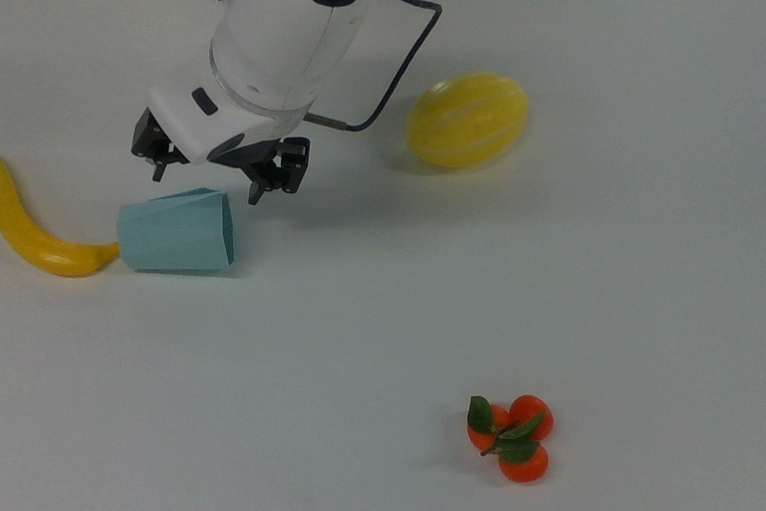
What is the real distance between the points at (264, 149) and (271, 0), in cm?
18.5
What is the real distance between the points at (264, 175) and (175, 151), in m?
0.082
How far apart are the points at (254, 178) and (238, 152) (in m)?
0.080
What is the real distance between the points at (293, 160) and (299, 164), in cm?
0.6
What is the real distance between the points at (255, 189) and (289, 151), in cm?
7.8
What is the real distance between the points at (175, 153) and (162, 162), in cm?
2.6
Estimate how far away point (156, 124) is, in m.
0.737
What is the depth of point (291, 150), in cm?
77.9
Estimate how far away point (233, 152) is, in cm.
72.1
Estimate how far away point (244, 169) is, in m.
0.785
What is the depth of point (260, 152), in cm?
72.7
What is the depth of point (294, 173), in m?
0.796
